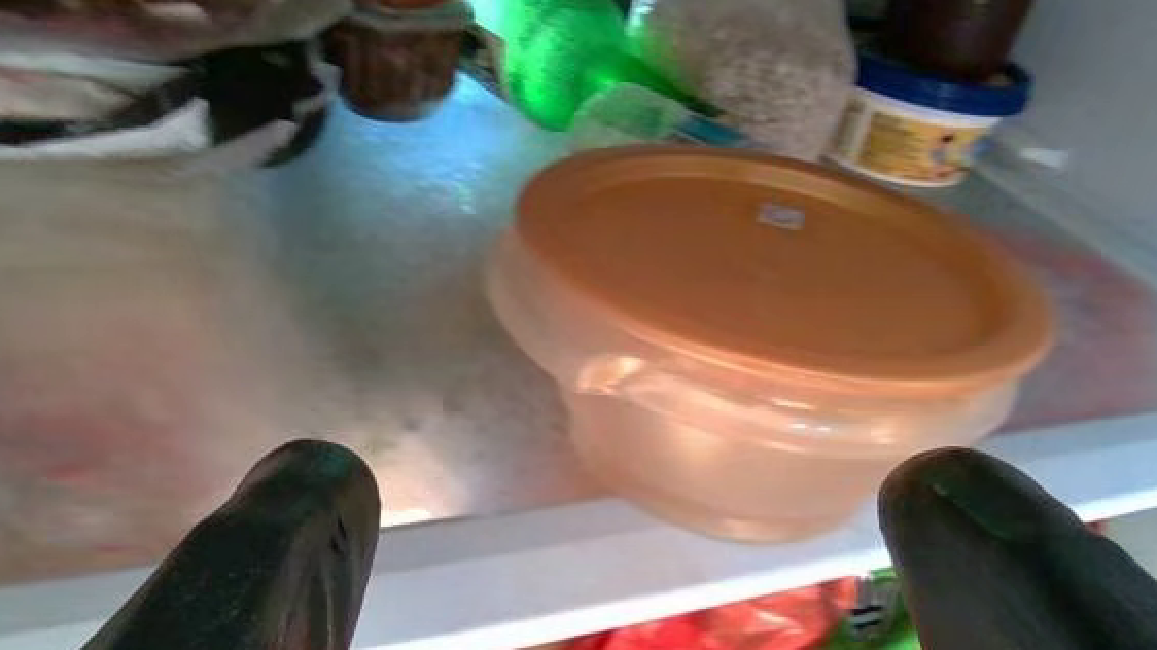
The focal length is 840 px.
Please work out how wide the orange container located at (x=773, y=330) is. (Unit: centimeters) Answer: About 12.0 cm.
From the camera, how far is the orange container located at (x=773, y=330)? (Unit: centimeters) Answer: About 17.8 cm from the camera.
